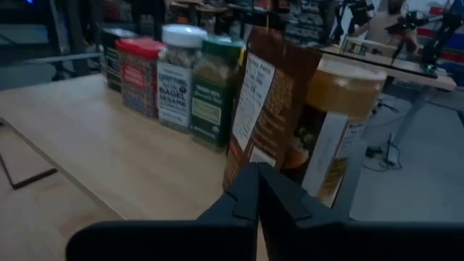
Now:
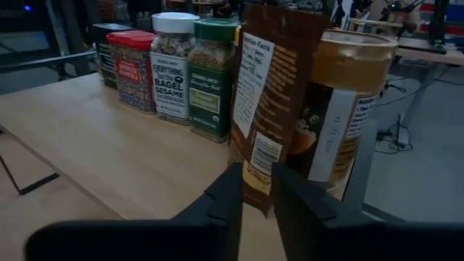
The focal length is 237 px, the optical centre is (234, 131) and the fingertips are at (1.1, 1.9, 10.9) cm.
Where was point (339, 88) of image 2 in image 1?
[332, 112]
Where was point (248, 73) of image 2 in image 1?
[249, 92]
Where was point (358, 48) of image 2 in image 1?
[350, 80]
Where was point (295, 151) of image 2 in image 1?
[289, 166]
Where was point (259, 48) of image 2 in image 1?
[261, 70]
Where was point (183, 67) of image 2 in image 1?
[188, 78]
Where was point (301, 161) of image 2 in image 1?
[293, 175]
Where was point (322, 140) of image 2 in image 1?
[314, 158]
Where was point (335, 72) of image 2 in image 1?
[329, 98]
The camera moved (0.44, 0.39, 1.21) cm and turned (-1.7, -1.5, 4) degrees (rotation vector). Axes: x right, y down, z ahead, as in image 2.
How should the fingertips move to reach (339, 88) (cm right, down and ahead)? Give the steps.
Same point in image 1: (332, 112)
Lens distortion: small, but the shift is too small to rely on once the turn is undone
Estimated depth ≈ 13.3 cm
Right of the camera = (x - centre x) * depth / focal length = (339 - 234) * 13.3 / 237 = 5.9 cm
Down from the camera = (y - centre y) * depth / focal length = (88 - 131) * 13.3 / 237 = -2.4 cm
Offset = (right, down, depth) - fingertips = (5.9, -2.4, 13.3) - (1.1, 1.9, 10.9) = (4.8, -4.3, 2.4) cm
Between the fingers? no
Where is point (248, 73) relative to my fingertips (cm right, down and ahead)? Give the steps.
Same point in image 1: (249, 92)
Lens distortion: small
With the camera's turn undone = (249, 92) rotated by (1.7, 1.5, -4) degrees = (252, 83)
Disparity in y = 83 - 73 = 10 px
Pixels from centre = 83 - 131 = -48 px
Depth = (focal length * move down - pixels from centre * move ahead) / disparity = (237 * 0.39 - (-48) * 1.21) / 10 = (92.43 - (-58.08)) / 10 = 150.51 / 10 = 15.1 cm
Right of the camera = (x - centre x) * depth / focal length = (248 - 234) * 15.1 / 237 = 0.9 cm
Down from the camera = (y - centre y) * depth / focal length = (73 - 131) * 15.1 / 237 = -3.7 cm
Offset = (right, down, depth) - fingertips = (0.9, -3.7, 15.1) - (1.1, 1.9, 10.9) = (-0.2, -5.6, 4.2) cm
Between the fingers? no
